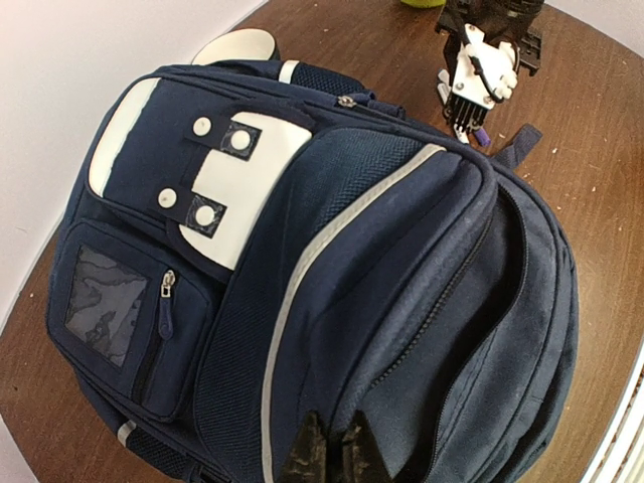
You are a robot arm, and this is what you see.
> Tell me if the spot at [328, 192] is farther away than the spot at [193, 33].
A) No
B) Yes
A) No
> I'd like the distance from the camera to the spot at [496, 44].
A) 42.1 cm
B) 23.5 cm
B) 23.5 cm
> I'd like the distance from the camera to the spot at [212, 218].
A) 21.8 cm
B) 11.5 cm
A) 21.8 cm
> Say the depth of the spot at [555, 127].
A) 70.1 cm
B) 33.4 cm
B) 33.4 cm
